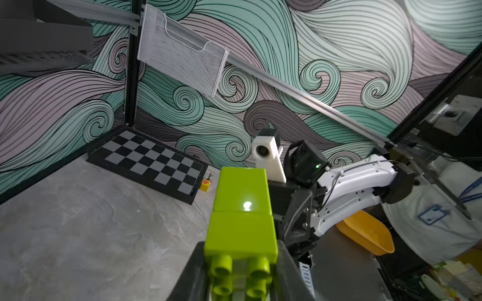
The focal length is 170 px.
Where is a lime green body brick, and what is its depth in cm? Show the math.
Position in the image: (235, 241)
Edge pixels: (207, 233), (275, 234)
Span in the image = sqrt((275 - 207)^2 + (234 - 233)^2) = 68 px
Actual span ≈ 3.2 cm
Depth = focal length * actual span / span in the image = 170 * 3.2 / 68 = 8.0 cm
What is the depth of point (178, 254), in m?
0.451
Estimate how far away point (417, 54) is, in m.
0.538
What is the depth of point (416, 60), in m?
0.546
